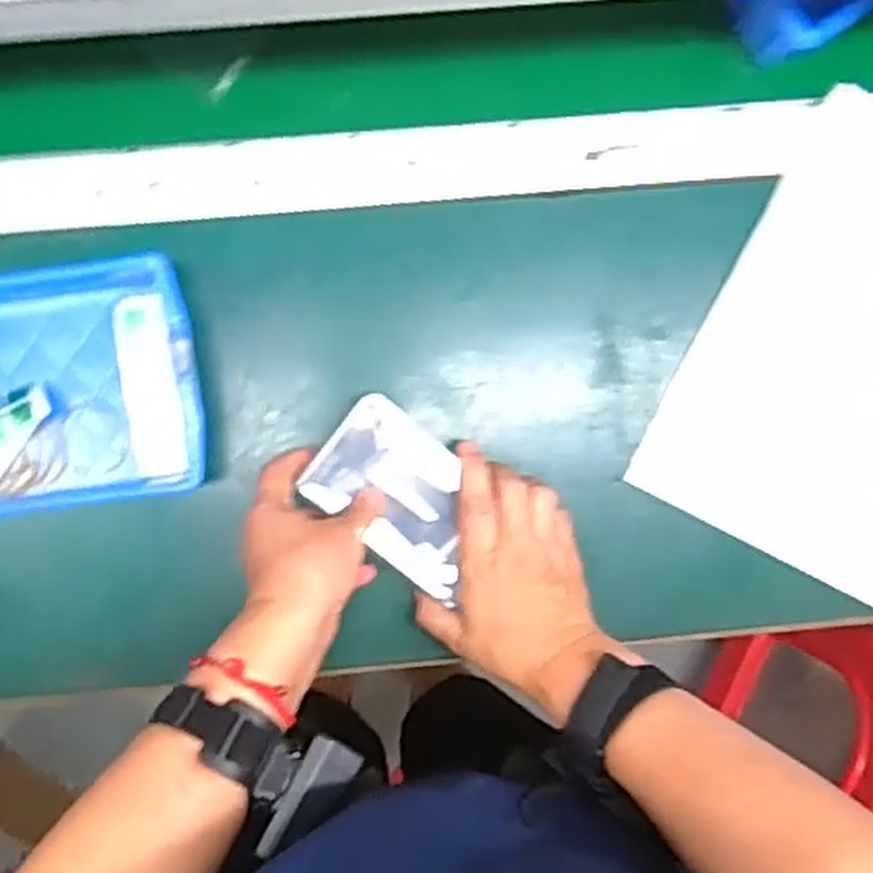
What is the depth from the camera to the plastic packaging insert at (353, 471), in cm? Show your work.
Edge pixels: (296, 480), (456, 598)
Real size parallel to the image plane ≈ 12.3 cm
Size in the image = √((456 - 296)² + (598 - 480)²) = 199 px
Focal length ≈ 930 px
Depth = focal length · real size / size in the image = 930 · 12.3 / 199 = 57.5 cm
